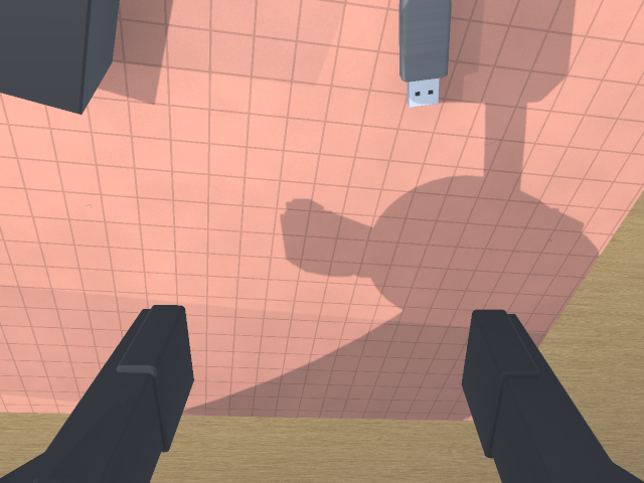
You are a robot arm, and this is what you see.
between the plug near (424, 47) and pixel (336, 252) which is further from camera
Pixel (336, 252)

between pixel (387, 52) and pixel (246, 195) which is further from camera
Pixel (246, 195)

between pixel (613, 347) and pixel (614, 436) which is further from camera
Pixel (614, 436)

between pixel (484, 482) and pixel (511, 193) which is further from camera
Pixel (484, 482)

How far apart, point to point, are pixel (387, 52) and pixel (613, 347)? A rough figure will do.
1.53 m

